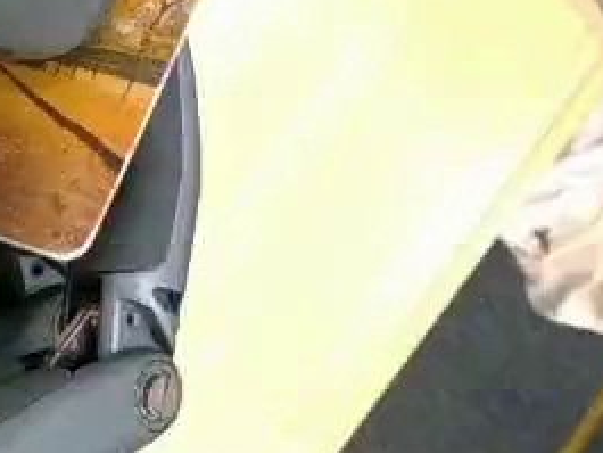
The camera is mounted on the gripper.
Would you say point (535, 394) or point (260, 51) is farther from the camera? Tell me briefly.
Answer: Probably point (535, 394).
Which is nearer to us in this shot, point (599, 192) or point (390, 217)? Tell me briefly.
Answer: Closer: point (390, 217)
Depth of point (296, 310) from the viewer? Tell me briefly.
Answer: I'd estimate 51.9 centimetres.
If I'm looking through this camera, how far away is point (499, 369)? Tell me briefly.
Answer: 187.5 centimetres, roughly.
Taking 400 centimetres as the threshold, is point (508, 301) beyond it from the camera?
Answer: no
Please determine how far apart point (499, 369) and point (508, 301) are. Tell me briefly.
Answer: 13.2 centimetres or so.
